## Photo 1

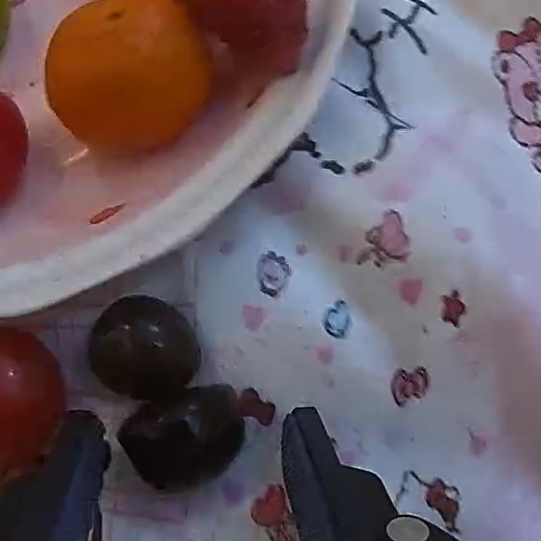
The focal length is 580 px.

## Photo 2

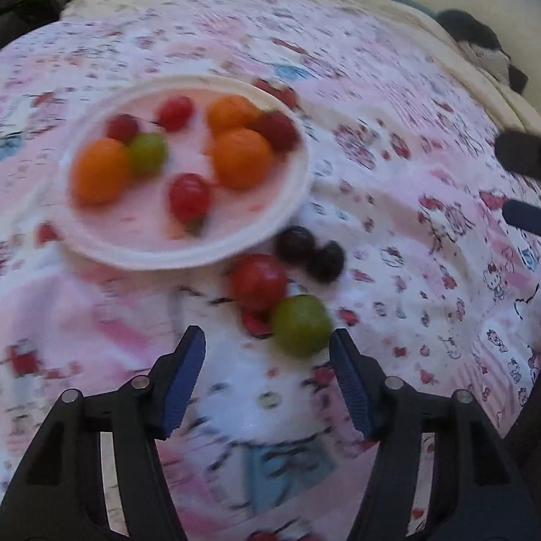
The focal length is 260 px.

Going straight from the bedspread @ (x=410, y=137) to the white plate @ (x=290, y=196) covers 18.9 centimetres.
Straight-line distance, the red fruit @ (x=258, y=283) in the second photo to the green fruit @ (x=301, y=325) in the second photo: 3.1 centimetres.
